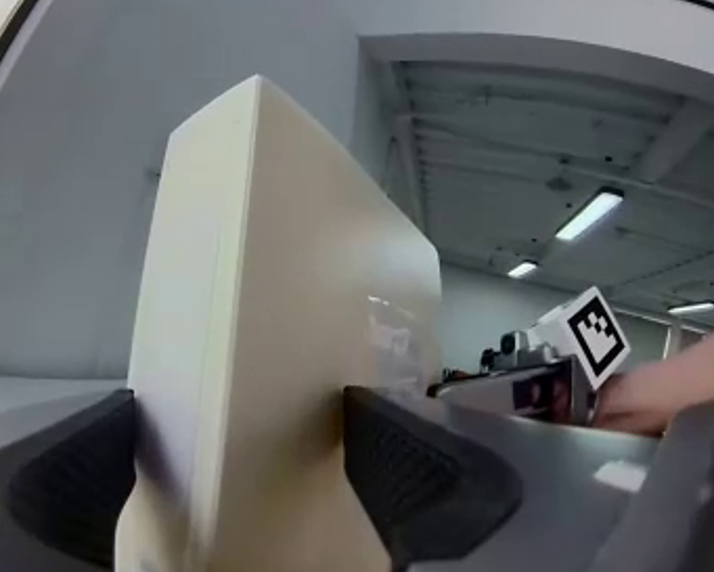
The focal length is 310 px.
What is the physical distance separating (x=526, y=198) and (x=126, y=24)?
4087 millimetres

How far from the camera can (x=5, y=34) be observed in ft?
0.812

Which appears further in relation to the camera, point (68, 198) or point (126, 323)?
point (126, 323)

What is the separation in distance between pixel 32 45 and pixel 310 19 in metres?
1.035

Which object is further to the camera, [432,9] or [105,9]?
[432,9]

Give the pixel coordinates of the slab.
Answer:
(269, 401)

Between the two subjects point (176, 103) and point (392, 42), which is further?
point (392, 42)

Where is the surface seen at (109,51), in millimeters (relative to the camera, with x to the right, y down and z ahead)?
(-414, -421, 350)

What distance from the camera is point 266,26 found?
738 mm

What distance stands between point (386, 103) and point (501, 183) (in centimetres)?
189.8

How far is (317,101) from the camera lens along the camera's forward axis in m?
1.163

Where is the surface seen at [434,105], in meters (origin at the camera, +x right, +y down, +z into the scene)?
(0.685, -1.395, 2.354)

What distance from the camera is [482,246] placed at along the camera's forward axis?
5.753 m

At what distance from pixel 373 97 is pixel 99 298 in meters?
1.967

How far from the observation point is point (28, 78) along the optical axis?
23.5cm

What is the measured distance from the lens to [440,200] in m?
4.250

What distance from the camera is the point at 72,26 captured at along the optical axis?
263mm

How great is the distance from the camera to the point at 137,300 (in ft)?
1.948
